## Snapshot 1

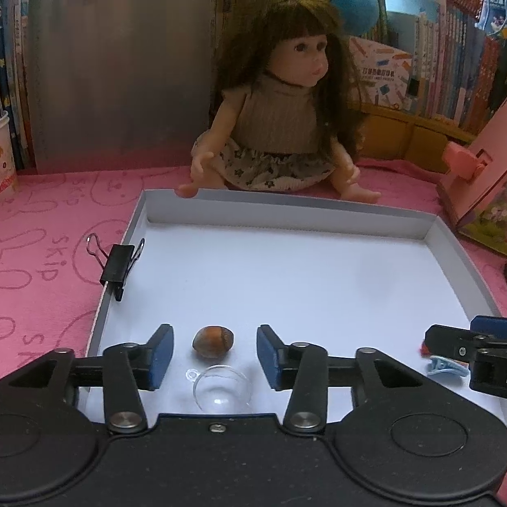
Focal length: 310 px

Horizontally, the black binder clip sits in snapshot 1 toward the left.
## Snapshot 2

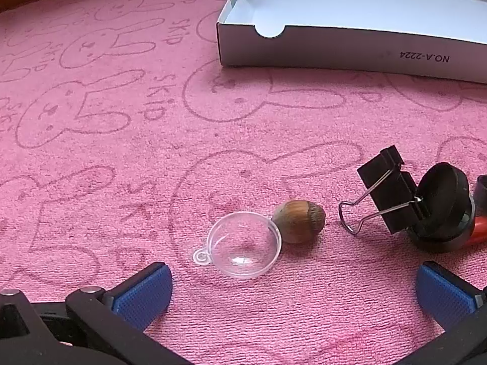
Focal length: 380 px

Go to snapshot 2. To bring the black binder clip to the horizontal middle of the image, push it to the left.
